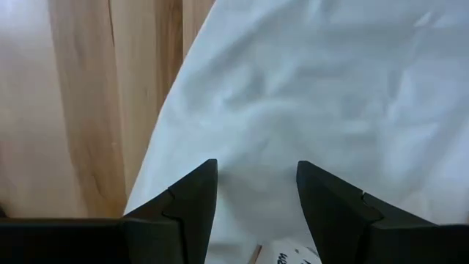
the white cloth seen at (321, 81) position wrt fingertips (centimetres; positive means right and down and forward):
(+3.2, -3.9, +2.3)
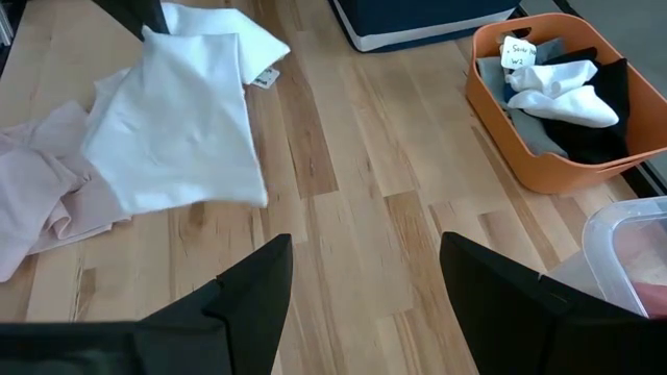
the white cloth seen at (577, 107) position wrt fingertips (centimetres; use signs: + is right and down and forward):
(+21.5, -1.6, +23.0)
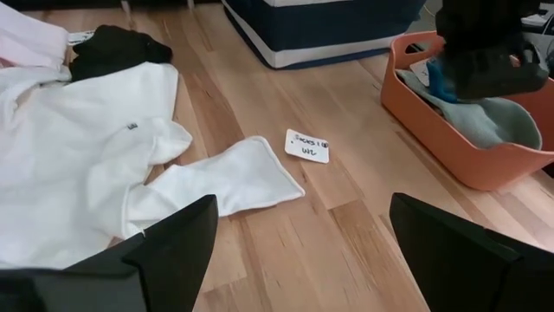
the fabric seen at (33, 40) position wrt fingertips (centimetres; count right and down and forward as positive):
(-32.1, -7.0, +27.7)
